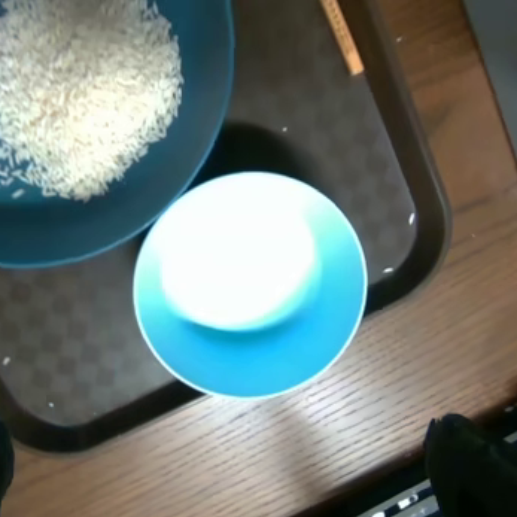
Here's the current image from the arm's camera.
left/right distance from the fingertips to the brown serving tray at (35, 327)
Measure in mm. Digits only. Count right as positive. -110
What side-to-side motion aligns the claw with the small light-blue bowl at (254, 364)? Measure in mm. Digits only. Positive means right. 20
Tell me the along-axis distance from the gripper's tips to the brown serving tray. Measure in mm. Digits only. 173
How far should I advance the hand so its fingertips are level with the small light-blue bowl at (254, 364)? Measure in mm. Digits only. 156
